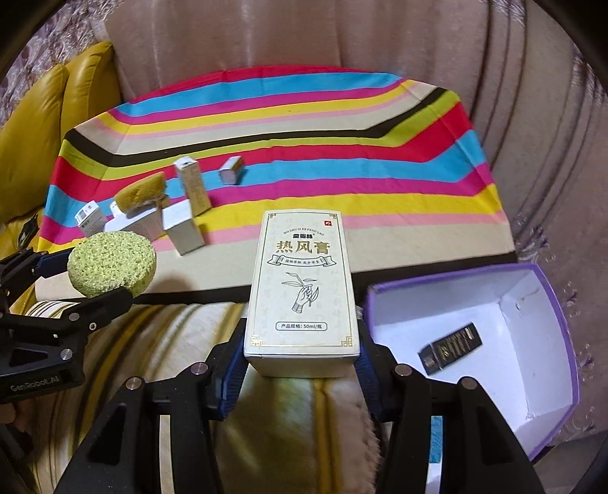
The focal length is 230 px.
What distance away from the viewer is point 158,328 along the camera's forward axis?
0.494ft

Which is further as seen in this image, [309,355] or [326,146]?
[326,146]

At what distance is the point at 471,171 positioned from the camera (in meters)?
0.312

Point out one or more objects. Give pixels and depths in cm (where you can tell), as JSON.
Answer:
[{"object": "cream box", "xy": [301, 281], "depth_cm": 11.3}, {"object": "purple box", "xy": [547, 304]}, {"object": "small black carton", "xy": [450, 348], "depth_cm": 23.2}]

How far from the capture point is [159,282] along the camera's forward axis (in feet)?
0.723

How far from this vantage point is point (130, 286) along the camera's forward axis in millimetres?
123

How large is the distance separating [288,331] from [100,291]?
126mm

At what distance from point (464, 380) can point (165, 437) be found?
151 millimetres

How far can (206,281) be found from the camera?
22.1 centimetres

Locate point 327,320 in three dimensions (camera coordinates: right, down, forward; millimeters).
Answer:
(12, 26, 100)

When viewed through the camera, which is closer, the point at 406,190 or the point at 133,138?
the point at 406,190

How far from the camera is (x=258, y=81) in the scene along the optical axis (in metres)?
0.485

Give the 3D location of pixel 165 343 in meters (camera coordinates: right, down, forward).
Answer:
(-0.094, 0.057, 0.138)

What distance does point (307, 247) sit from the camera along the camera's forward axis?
12.6cm

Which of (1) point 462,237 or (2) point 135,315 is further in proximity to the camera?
(1) point 462,237

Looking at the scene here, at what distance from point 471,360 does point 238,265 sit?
342 mm

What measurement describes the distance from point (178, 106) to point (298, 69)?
343 millimetres

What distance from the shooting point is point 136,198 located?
0.215 metres
